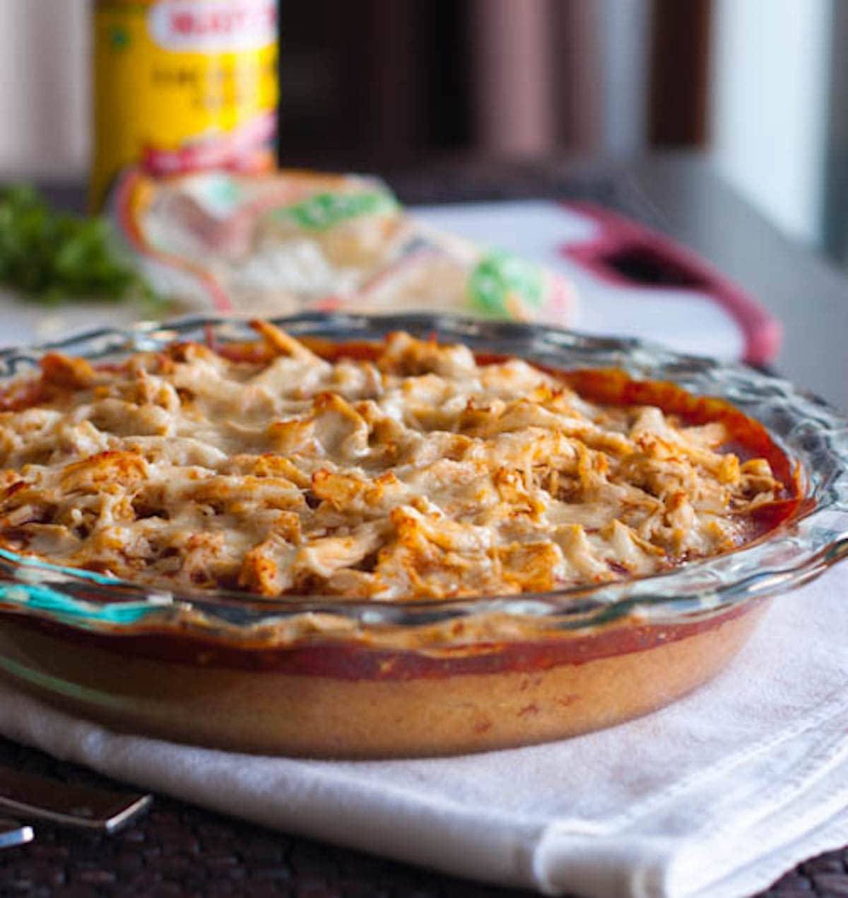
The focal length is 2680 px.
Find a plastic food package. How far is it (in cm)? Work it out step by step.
Position in the image: (316, 248)
Opposite edges: (112, 216), (572, 291)
Apparent size = sqrt((572 - 112)^2 + (291 - 216)^2) = 466 px
Physical size: about 19.0 cm
Distance from the camera = focal length * physical size / apparent size = 2680 * 19.0 / 466 = 109.3 cm
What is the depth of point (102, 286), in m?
1.112
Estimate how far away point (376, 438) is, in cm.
77.2
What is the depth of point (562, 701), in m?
0.707
